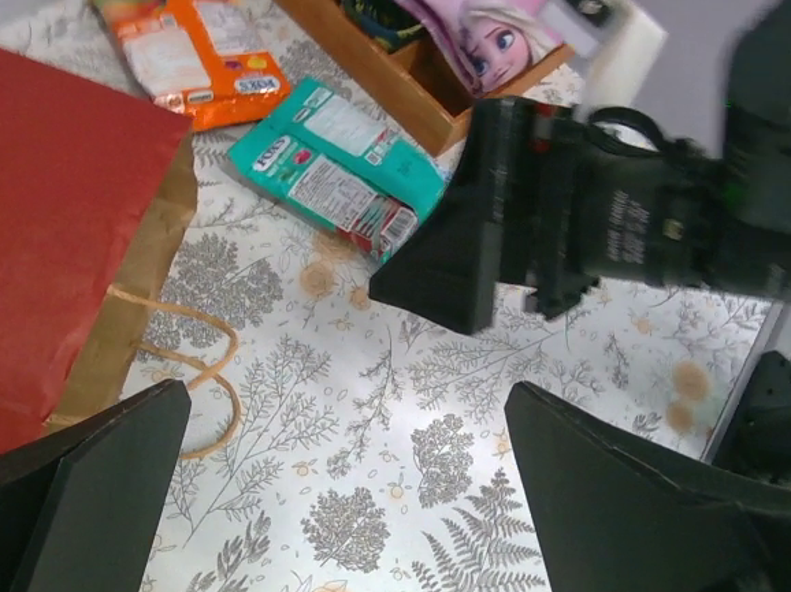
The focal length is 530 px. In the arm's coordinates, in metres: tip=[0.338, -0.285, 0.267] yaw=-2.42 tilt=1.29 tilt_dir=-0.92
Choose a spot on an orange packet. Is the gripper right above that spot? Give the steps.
Orange packet: pixel (199, 58)
Where the gripper would land: (263, 486)
Offset right in the picture ≈ -0.084 m
Offset up in the picture ≈ 0.350 m
Picture right, in the arm's axes = (cos(yaw), sin(yaw)) = (cos(-2.42), sin(-2.42)) = (-0.751, -0.661)
Picture up, in the arm's axes = (-sin(yaw), cos(yaw)) = (0.661, -0.751)
Move = offset right × picture right + offset up × picture up = -0.084 × (-0.751, -0.661) + 0.350 × (0.661, -0.751) = (0.294, -0.207) m
New position = tip + move = (0.338, -0.285) + (0.294, -0.207) = (0.632, -0.492) m
Distance to move = √(0.294² + (-0.207)²) = 0.360 m
Lined up (within 0.02 m)? 0.360 ≥ 0.02, so no
